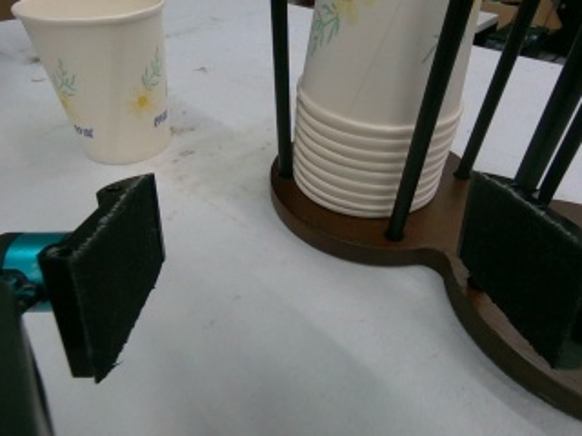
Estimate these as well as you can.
(1) i need the depth for the surface at (106, 356)
In m, please. Reply in plain English.
Solution: Its depth is about 0.08 metres.
(2) What distance separates the surface at (561, 324) from the camera? In m, please. Reply in plain English.
Solution: It's about 0.08 metres away.
(3) the depth at the surface at (230, 280)? In m, please. Reply in plain English.
Solution: 0.16 metres, roughly.
(4) When you look at this photo, can you tell me which of the two, the surface at (315, 53) or the surface at (557, 282), is positioned farther away from the camera that took it? Reply in plain English.
Solution: The surface at (315, 53) is the more distant one.
(5) Could you estimate how far the surface at (579, 113) is from the camera? In m, please. Reply in plain English.
Solution: 0.16 metres or so.
(6) If you stretched a string from the surface at (579, 113) straight to the surface at (322, 122), how long would it be? In m, please. Reply in plain English.
Solution: The distance is about 0.10 metres.
(7) Tell me the distance from the viewpoint to the surface at (322, 122). In m, please. Reply in plain English.
Solution: Maybe 0.16 metres.
